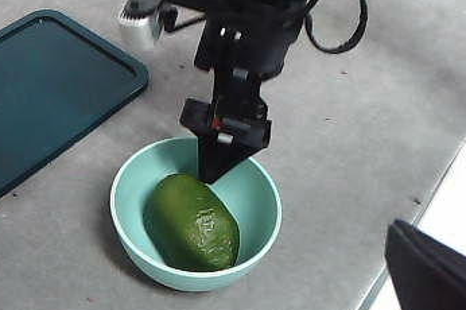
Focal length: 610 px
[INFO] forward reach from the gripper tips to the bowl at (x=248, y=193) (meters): 0.309
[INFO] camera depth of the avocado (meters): 0.440
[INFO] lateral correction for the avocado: right
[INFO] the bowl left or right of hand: right
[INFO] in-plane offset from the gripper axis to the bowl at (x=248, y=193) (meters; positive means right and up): (0.064, -0.166)
